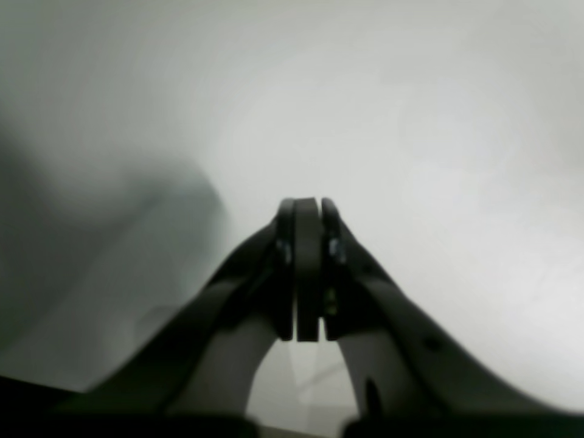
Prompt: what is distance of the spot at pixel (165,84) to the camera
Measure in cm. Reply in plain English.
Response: The z-distance from the camera to the spot at pixel (165,84) is 19 centimeters.

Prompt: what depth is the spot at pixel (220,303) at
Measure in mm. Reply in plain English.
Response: Measured from the camera, the spot at pixel (220,303) is 72 millimeters away.

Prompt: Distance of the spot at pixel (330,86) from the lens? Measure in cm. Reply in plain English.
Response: The camera sees the spot at pixel (330,86) at a depth of 18 centimeters.

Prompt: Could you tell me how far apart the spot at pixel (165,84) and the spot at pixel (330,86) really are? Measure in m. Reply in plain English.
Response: The segment joining the spot at pixel (165,84) and the spot at pixel (330,86) has a length of 0.09 meters.

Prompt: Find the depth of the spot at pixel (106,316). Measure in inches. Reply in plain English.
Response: The z-distance from the camera to the spot at pixel (106,316) is 7 inches.

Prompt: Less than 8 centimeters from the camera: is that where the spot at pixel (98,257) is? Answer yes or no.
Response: No

